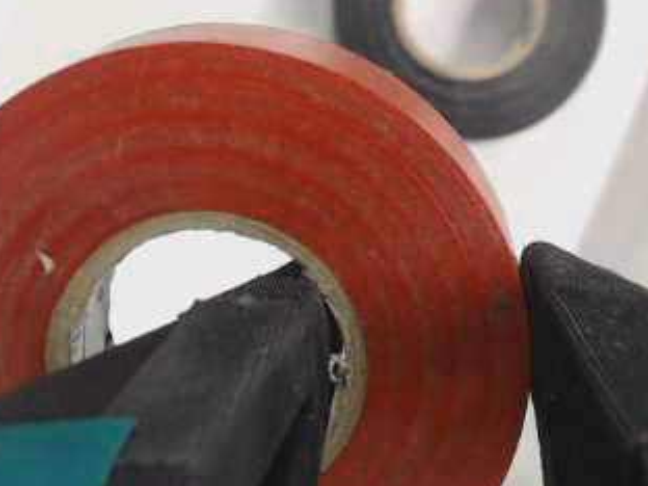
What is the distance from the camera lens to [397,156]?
145 mm

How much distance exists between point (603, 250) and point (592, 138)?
0.029 m

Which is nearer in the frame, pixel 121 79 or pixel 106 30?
pixel 121 79

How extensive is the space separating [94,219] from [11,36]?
0.202 meters

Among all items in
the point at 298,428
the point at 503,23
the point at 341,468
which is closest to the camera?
the point at 298,428

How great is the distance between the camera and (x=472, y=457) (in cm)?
15.6

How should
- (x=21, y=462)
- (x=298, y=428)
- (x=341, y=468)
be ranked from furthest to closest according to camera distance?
(x=341, y=468)
(x=298, y=428)
(x=21, y=462)

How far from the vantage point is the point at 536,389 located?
153mm

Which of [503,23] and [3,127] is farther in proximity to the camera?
[503,23]

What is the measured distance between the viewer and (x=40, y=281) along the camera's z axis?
0.153 metres

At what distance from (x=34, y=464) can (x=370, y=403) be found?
6.9 centimetres

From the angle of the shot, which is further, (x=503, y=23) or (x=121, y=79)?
(x=503, y=23)

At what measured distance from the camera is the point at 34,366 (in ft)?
0.512

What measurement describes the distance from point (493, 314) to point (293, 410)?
0.097ft

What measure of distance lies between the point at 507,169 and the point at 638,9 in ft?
0.175

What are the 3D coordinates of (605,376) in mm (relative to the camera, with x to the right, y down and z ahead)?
(24, 11, 111)

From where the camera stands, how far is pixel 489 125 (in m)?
0.317

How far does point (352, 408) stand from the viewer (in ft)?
0.511

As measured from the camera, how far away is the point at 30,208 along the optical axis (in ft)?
0.493

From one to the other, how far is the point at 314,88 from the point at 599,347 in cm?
4.4

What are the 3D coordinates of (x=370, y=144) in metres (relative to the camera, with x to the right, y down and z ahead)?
(0.005, -0.011, 0.145)

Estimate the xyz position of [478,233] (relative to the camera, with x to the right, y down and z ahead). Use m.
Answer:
(0.017, -0.001, 0.147)

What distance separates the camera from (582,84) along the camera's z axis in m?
0.336
